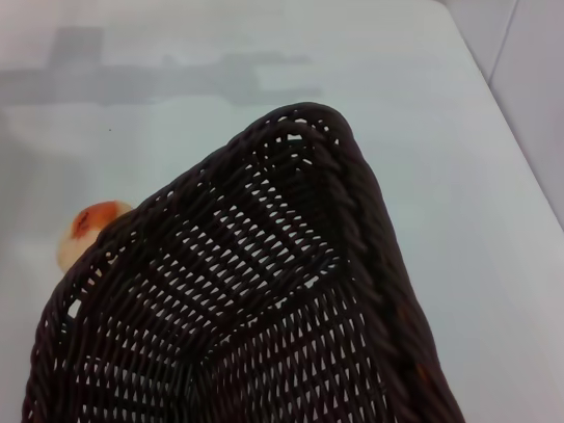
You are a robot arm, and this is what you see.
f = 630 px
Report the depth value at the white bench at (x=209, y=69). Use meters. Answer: 0.660 m
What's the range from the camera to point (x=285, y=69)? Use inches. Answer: 26.4 in
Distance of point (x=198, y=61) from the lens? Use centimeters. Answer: 66.8 cm
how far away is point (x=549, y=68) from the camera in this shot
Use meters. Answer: 0.568 m
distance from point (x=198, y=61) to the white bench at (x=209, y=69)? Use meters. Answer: 0.017 m
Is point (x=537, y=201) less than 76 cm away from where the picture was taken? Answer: yes
